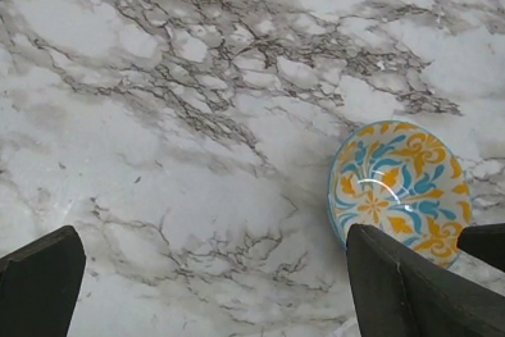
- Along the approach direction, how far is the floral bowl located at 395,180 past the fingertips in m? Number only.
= 0.183
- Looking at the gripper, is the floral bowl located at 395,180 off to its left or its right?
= right
